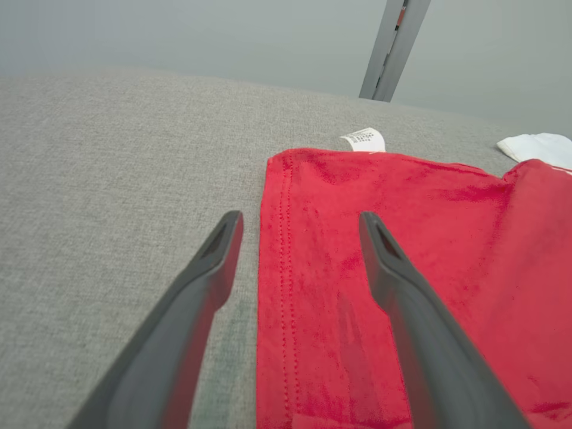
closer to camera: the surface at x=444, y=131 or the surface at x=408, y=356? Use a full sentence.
Between the surface at x=408, y=356 and the surface at x=444, y=131, the nearer to the camera turns out to be the surface at x=408, y=356.
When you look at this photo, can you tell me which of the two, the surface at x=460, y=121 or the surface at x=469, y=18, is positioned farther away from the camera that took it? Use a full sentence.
As for the surface at x=460, y=121 and the surface at x=469, y=18, the farther away is the surface at x=469, y=18.
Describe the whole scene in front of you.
A red piece of fabric with visible stitching and a small white tag lies on a grey textured surface, with two dark gripper fingers reaching toward it. Something white rests at the right edge, and a plain pale grey area with a metallic strip is in the background.
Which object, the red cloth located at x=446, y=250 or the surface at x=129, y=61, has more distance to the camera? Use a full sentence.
Between the red cloth located at x=446, y=250 and the surface at x=129, y=61, the object deeper in the scene is the surface at x=129, y=61.
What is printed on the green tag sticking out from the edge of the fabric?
The tag is white, not green, and its print is too small to read clearly.
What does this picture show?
It shows your two dark gripper fingers over a grey surface with a red cloth item spread on it.
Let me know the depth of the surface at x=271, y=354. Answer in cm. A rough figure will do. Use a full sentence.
The range from the camera to the surface at x=271, y=354 is 13 cm.
